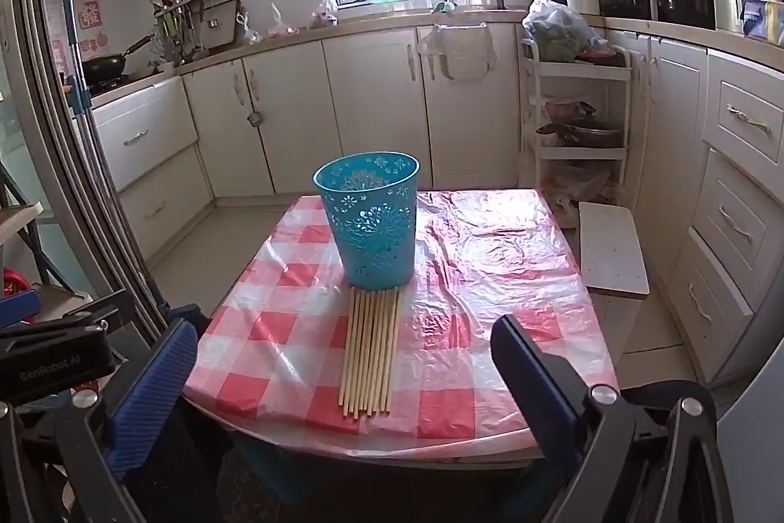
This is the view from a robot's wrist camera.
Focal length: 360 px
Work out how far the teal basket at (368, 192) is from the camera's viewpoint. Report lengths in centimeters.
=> 40.2 centimeters
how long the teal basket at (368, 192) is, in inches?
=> 7.5 inches
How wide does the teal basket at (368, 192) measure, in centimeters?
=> 10.8 centimeters
